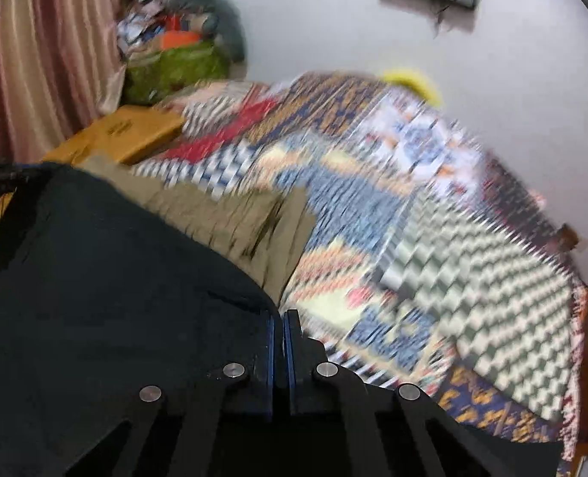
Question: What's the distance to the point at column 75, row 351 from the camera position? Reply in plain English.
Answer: It's 12.0 cm away.

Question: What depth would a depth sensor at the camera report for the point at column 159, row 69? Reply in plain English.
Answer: Around 103.1 cm.

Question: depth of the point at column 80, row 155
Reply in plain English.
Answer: It's 49.0 cm away.

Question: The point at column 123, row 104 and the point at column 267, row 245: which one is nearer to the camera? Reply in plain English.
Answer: The point at column 267, row 245.

